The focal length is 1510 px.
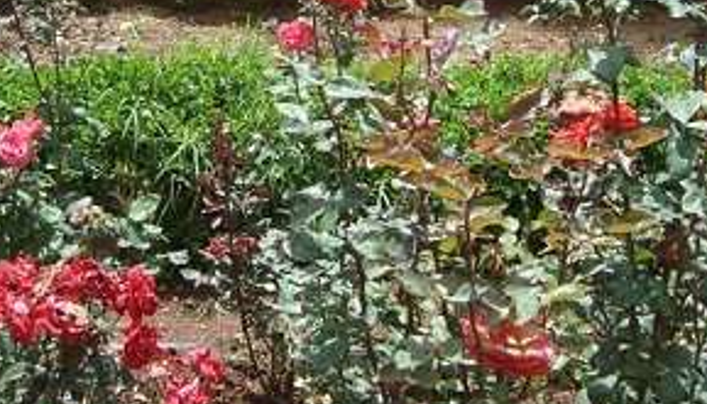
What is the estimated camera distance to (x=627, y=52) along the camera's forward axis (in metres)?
1.94

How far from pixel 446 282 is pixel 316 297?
0.76 m

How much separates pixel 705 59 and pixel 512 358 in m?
0.57

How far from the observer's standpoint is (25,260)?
1988mm

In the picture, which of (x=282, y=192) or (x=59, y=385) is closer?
(x=59, y=385)

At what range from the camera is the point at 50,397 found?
2.16 metres

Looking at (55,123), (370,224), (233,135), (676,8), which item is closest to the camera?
(676,8)

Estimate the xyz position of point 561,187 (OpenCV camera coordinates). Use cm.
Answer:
(33, -2, 241)

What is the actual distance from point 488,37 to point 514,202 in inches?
59.8

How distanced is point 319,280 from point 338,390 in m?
0.20

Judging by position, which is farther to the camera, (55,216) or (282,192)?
(282,192)

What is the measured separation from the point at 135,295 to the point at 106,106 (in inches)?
80.8

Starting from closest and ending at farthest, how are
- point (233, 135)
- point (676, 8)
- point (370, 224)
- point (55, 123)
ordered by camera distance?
1. point (676, 8)
2. point (370, 224)
3. point (55, 123)
4. point (233, 135)

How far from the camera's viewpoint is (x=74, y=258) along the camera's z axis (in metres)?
2.26

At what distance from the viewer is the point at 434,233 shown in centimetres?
246

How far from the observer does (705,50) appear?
2.13 meters

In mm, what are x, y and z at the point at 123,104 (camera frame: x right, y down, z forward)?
(-611, -260, 3993)

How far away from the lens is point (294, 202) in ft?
8.45

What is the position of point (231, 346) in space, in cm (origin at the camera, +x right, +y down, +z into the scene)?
(-28, 33, 344)

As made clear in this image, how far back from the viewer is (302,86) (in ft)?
9.45

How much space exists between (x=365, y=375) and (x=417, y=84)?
0.53m

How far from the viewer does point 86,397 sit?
2.18 metres

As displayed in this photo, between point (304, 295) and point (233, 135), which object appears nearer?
point (304, 295)
